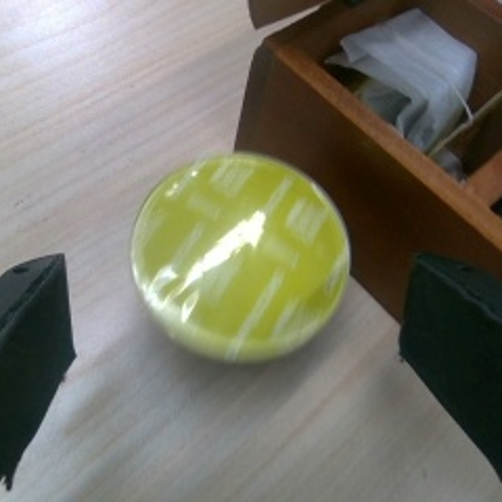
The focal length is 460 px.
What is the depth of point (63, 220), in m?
0.15
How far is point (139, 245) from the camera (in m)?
0.11
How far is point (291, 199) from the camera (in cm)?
11.4
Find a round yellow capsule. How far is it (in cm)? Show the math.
Pixel: (241, 256)
Opposite edges: (130, 257), (350, 257)
Size in pixels = 350 - 130 = 220 px
Physical size ~ 5.3 cm
Distance = focal length * physical size / size in pixels = 460 * 5.3 / 220 = 11.1 cm
